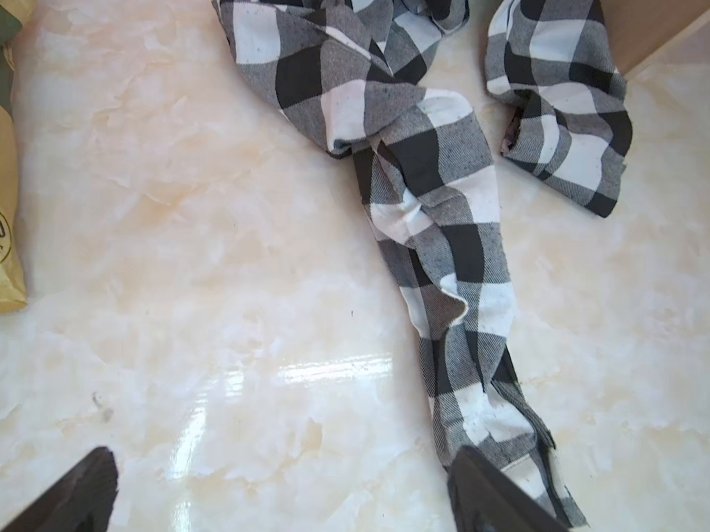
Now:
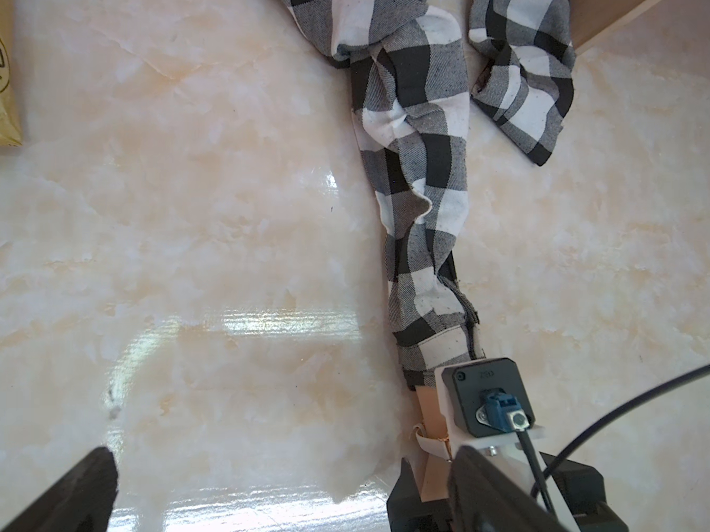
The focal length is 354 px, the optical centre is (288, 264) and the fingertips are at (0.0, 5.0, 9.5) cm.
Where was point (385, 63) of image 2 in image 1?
[386, 156]
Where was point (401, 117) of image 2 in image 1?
[416, 207]
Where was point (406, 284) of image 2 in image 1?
[449, 408]
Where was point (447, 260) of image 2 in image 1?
[501, 361]
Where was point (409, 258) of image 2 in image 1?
[450, 372]
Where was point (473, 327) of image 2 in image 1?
[548, 453]
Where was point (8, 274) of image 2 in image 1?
[18, 440]
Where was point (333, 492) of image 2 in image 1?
out of view
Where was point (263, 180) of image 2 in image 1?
[272, 294]
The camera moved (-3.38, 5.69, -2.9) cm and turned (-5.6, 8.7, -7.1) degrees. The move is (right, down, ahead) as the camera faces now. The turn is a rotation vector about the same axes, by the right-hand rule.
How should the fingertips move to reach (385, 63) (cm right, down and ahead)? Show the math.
In image 1: (386, 156)
Lens distortion: small, but non-square pixels can throw off triangulation
Depth by eye ≈ 26.7 cm
Right of the camera ≈ 7.3 cm
Down from the camera ≈ -14.2 cm
Offset = (right, down, depth) − fingertips = (7.3, -14.2, 26.7) − (0.0, 5.0, 9.5) = (7.3, -19.2, 17.2) cm
Between the fingers? no
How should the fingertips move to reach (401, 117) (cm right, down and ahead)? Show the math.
In image 1: (416, 207)
Lens distortion: small, but non-square pixels can throw off triangulation
Depth by eye ≈ 27.3 cm
Right of the camera ≈ 8.8 cm
Down from the camera ≈ -10.6 cm
Offset = (right, down, depth) − fingertips = (8.8, -10.6, 27.3) − (0.0, 5.0, 9.5) = (8.8, -15.6, 17.8) cm
Between the fingers? no
